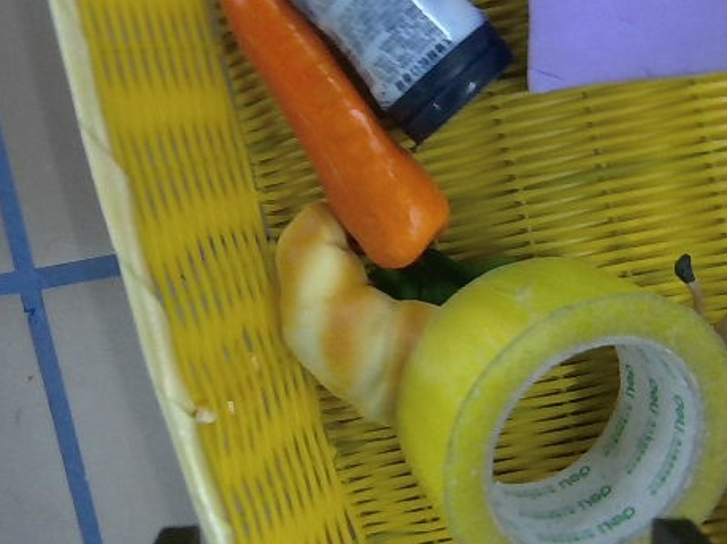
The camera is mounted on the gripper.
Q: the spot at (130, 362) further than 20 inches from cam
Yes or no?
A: No
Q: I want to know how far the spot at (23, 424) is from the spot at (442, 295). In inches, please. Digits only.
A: 8.4
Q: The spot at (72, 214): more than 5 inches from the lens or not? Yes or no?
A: Yes
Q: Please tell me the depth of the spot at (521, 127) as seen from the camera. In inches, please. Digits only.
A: 11.5
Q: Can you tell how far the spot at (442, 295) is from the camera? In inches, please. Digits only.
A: 11.6
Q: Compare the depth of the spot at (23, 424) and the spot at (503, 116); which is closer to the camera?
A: spot at (503, 116)
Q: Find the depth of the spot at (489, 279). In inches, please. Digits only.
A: 10.4
